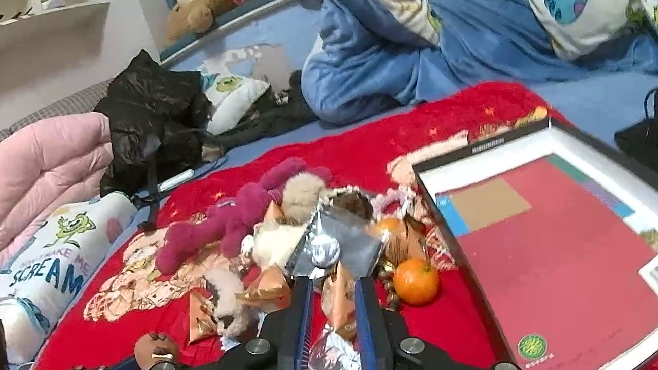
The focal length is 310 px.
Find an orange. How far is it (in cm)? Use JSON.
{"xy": [415, 281], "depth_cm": 23.6}
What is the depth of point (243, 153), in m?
0.944
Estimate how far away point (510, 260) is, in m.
0.226
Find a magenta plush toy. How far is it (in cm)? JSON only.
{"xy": [232, 217], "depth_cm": 42.0}
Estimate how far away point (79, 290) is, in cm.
50.6
